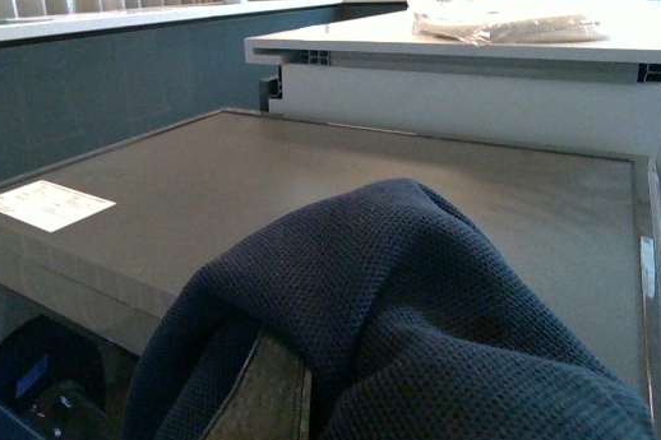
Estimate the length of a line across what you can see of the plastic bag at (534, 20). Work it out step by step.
True size ≈ 27.4 cm
Opposite edges: (411, 9), (606, 27)
Size in the image = √((606 − 411)² + (27 − 9)²) = 196 px
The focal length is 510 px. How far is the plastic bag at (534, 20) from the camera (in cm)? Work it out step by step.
Depth = focal length × true size / size in the image = 510 × 27.4 / 196 = 71.3 cm
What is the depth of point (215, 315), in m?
0.08
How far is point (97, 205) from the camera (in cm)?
48.8
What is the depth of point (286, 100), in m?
0.83
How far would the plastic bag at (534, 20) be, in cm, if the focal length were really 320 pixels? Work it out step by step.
Depth = focal length × true size / size in the image = 320 × 27.4 / 196 = 44.7 cm
